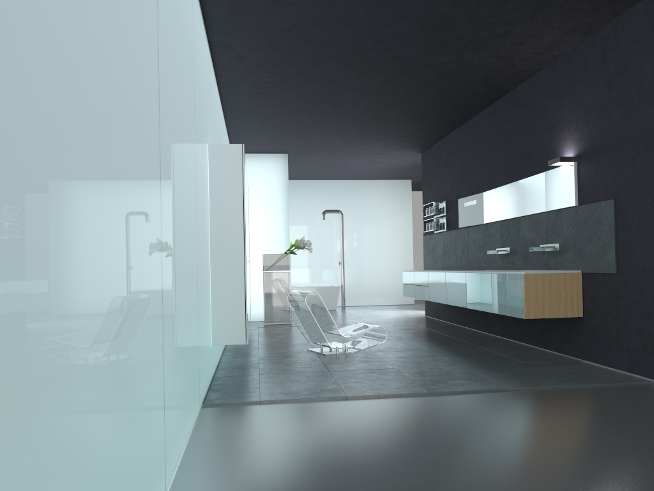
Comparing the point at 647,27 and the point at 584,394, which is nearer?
the point at 584,394

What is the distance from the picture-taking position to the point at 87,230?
66.9 inches

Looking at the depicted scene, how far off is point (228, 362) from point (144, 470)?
15.8 feet

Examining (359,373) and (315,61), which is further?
(315,61)

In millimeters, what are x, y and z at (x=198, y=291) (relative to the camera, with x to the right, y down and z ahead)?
(-1114, 294, 4901)

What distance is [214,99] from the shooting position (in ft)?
24.3

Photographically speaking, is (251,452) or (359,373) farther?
(359,373)

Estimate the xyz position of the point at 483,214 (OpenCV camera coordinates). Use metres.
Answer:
(2.66, -0.73, 9.59)

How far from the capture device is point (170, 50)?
353 centimetres

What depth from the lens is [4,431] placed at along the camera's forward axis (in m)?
1.12

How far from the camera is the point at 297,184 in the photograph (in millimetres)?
16698

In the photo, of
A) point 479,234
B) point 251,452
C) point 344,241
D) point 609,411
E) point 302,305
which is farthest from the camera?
point 344,241

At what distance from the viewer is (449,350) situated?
7879mm

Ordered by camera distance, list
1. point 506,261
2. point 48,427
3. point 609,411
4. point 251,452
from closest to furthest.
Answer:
point 48,427
point 251,452
point 609,411
point 506,261

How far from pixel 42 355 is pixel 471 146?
968 centimetres

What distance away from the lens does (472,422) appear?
4.31 meters

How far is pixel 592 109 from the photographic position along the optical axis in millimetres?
6528

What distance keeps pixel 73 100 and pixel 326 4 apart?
4556mm

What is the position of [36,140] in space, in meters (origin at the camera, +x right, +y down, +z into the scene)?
(-0.68, -0.27, 1.31)

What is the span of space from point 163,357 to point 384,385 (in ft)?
10.1

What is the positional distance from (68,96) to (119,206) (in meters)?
0.62

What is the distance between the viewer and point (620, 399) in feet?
16.3

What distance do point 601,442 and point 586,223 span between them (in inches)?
139
